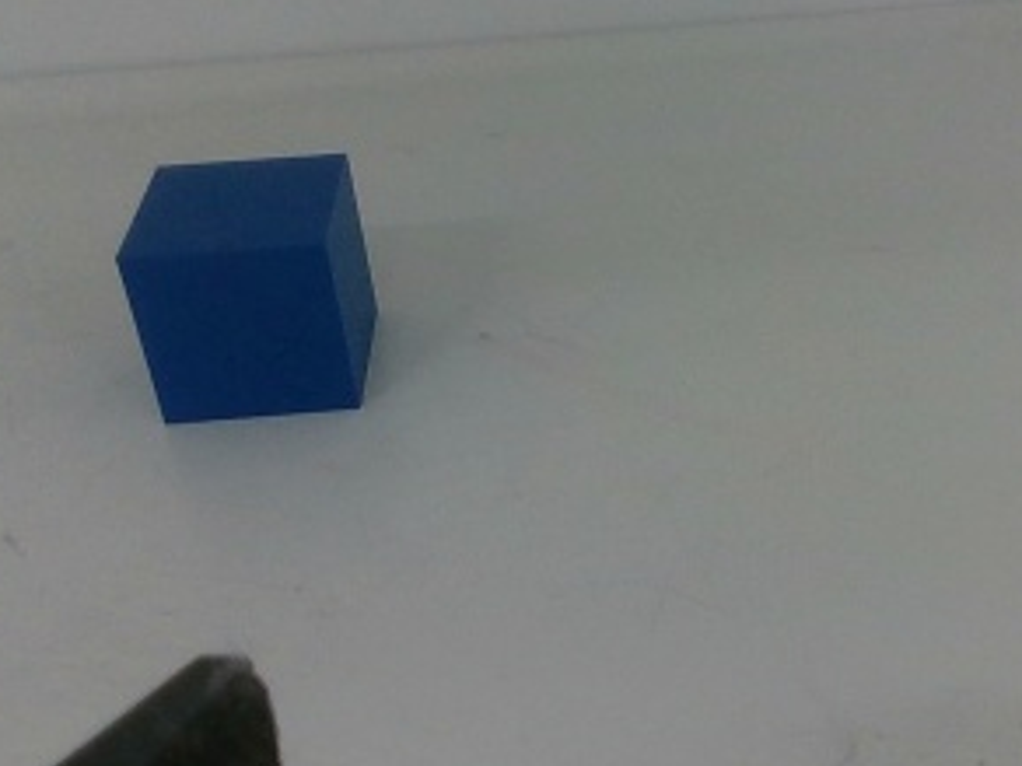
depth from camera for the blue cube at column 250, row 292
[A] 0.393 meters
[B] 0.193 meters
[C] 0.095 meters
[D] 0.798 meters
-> A
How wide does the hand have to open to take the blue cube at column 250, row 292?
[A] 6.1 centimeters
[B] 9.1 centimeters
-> A
